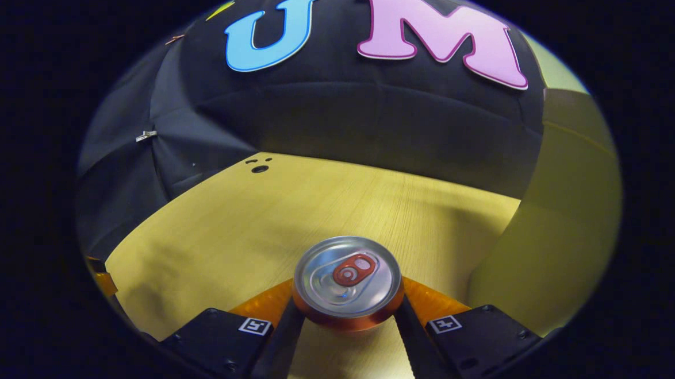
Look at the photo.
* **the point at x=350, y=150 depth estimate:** 50.7 cm
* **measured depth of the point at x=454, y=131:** 32.8 cm
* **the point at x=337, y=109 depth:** 41.2 cm
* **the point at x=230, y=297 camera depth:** 17.6 cm
